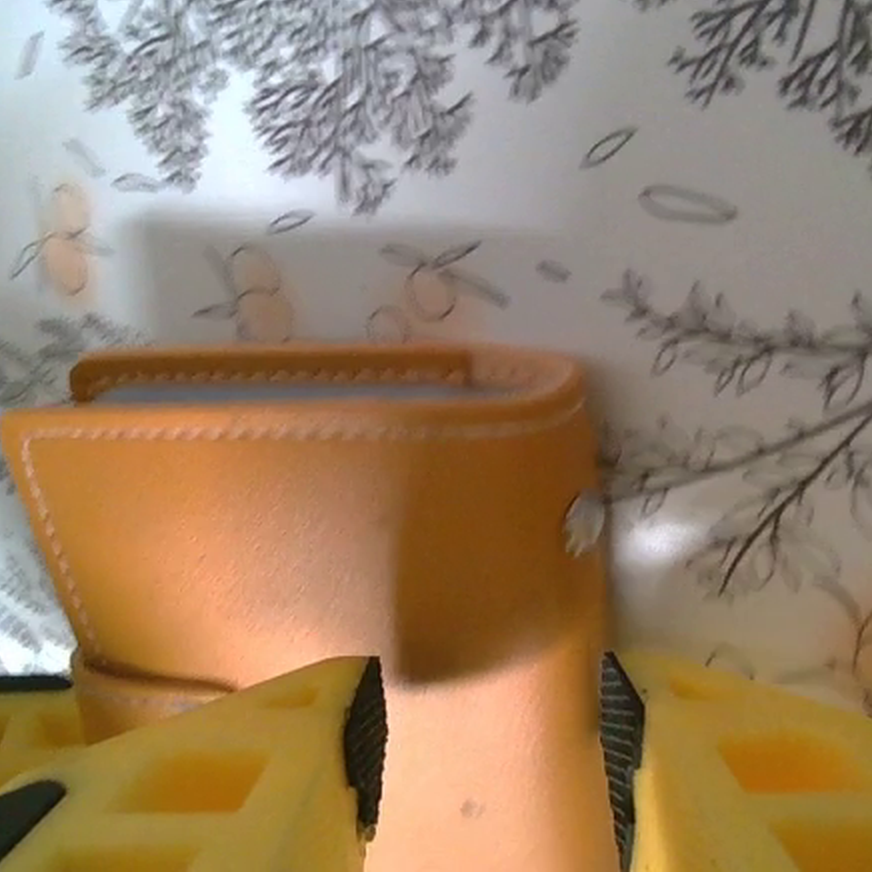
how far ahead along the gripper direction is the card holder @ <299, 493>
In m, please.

0.008 m

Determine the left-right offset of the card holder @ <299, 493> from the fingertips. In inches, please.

left: 0.9 in

